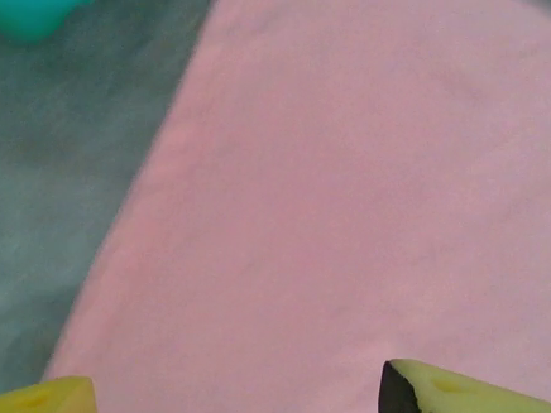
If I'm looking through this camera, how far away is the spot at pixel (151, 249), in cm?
About 25.0 centimetres
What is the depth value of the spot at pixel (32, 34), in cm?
About 24.0 centimetres
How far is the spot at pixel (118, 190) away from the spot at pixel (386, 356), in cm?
About 17.7 centimetres
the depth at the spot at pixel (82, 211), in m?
About 0.240 metres
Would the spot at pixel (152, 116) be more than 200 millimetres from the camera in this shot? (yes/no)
Yes
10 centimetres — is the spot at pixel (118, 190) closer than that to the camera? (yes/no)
No
